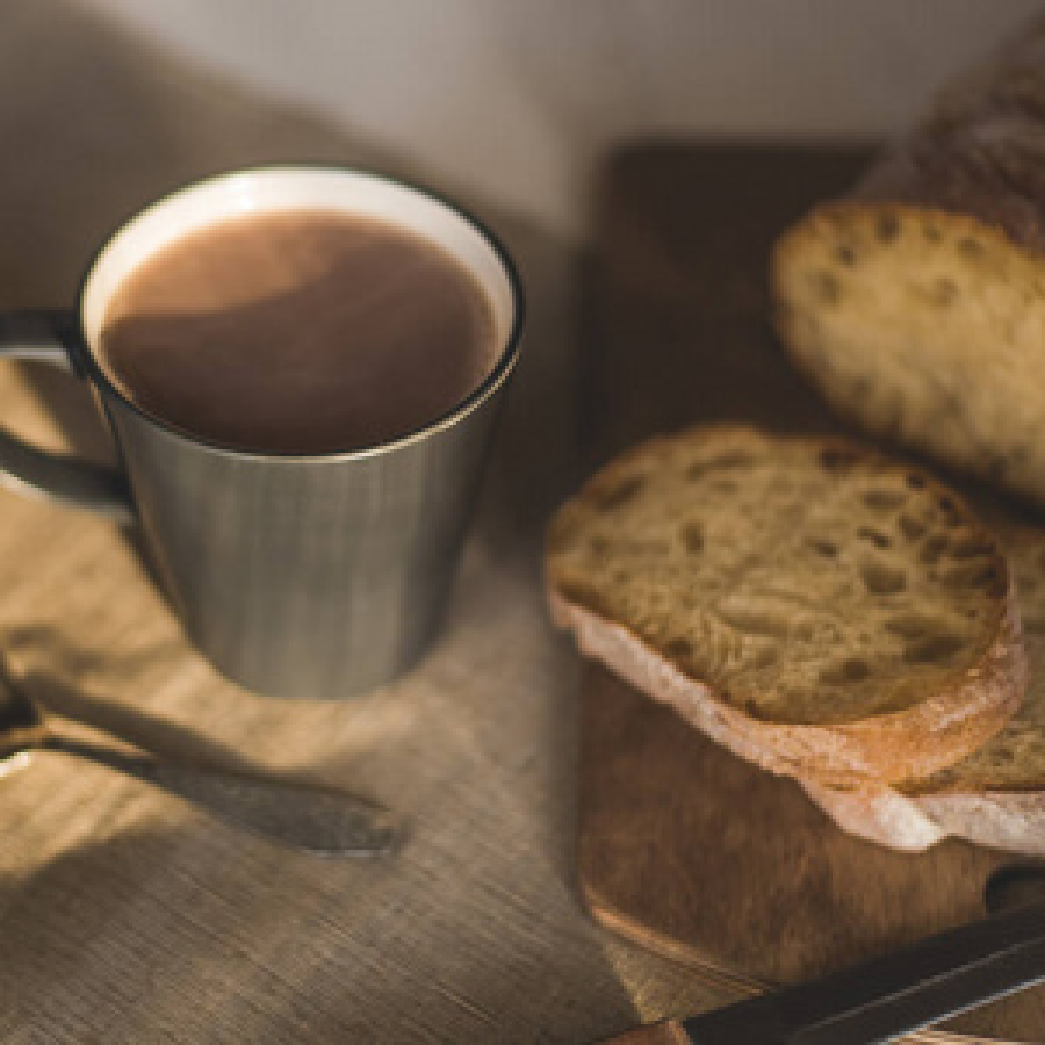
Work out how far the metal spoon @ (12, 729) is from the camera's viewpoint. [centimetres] 46.9 cm
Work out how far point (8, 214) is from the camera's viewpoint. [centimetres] 58.7 cm
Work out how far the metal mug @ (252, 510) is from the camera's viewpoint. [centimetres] 43.1 cm
